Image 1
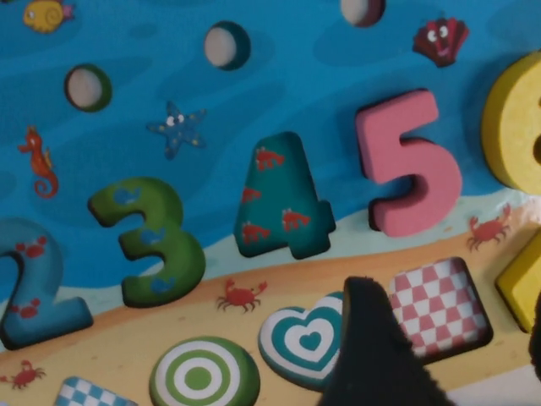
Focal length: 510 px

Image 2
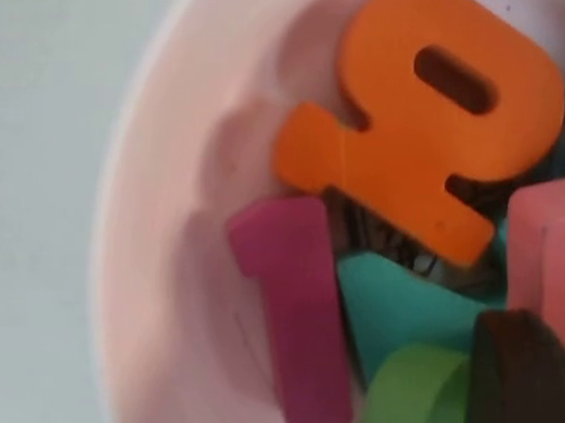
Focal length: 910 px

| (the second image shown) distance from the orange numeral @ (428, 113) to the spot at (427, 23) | 14mm |
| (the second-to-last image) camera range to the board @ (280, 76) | 146mm |
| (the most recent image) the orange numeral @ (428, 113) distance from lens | 144mm |
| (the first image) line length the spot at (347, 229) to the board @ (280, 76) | 51mm |
